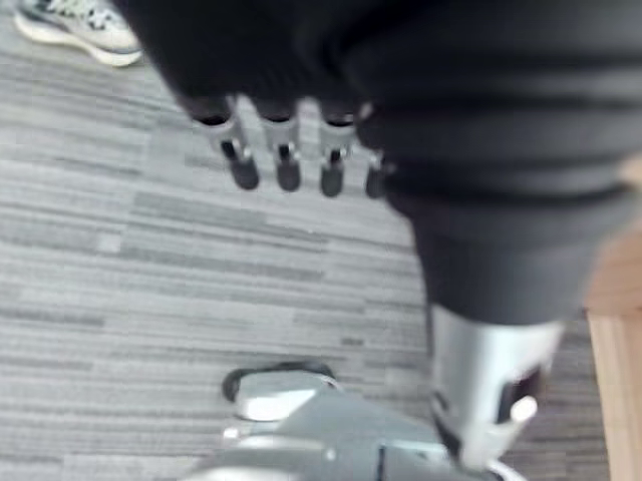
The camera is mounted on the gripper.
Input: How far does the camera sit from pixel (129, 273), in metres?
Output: 0.542m
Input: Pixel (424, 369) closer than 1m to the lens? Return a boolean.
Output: True
